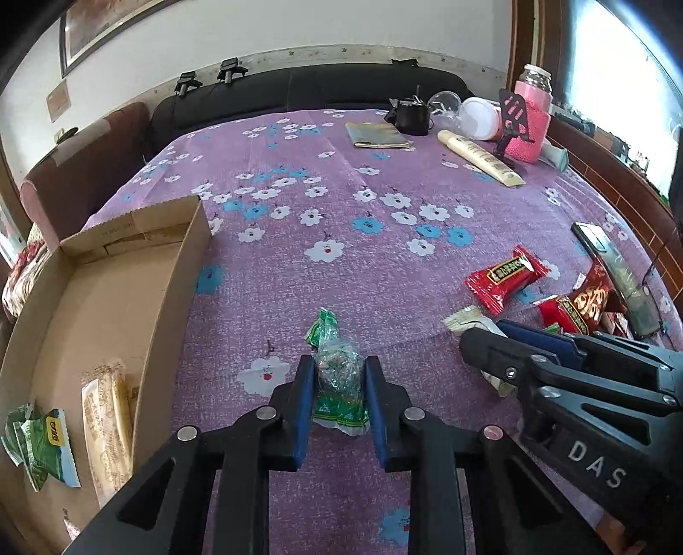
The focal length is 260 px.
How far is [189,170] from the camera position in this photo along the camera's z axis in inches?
11.94

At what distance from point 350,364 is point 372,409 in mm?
29

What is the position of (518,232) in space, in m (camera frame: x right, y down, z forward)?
(0.170, -0.059, 0.198)

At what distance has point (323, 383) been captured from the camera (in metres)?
0.11

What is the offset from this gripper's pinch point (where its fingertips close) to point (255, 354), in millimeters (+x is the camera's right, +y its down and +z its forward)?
(-44, -3, 4)

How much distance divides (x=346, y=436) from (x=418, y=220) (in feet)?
0.56

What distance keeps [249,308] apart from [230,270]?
0.04 m

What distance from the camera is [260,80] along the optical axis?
0.94 metres

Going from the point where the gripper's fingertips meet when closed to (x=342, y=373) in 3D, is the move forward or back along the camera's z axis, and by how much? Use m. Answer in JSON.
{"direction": "back", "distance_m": 0.018}

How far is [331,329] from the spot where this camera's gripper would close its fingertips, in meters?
0.02

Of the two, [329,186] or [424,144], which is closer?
[329,186]

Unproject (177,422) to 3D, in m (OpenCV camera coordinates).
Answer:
(-0.084, 0.067, 0.108)

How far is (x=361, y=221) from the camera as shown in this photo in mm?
202

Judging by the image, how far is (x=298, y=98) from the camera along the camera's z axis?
100.7 centimetres

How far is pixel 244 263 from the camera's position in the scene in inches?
7.01

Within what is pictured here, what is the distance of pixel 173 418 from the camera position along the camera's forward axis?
0.356 feet

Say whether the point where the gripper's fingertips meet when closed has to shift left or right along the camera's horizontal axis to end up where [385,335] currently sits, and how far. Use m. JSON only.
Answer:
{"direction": "right", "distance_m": 0.026}

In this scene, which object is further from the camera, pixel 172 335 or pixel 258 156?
pixel 258 156

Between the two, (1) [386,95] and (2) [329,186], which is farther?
(1) [386,95]

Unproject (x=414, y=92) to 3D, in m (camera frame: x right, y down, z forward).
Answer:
(0.396, -1.042, 1.014)

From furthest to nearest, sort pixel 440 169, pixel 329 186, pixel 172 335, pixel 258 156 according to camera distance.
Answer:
1. pixel 258 156
2. pixel 440 169
3. pixel 329 186
4. pixel 172 335

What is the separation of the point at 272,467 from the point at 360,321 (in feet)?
0.32

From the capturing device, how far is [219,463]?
0.202 ft

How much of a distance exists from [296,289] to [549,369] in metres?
0.14

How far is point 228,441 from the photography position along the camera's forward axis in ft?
0.20

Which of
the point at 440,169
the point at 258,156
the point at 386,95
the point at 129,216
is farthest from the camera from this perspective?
the point at 386,95

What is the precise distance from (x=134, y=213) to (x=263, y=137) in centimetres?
27.6
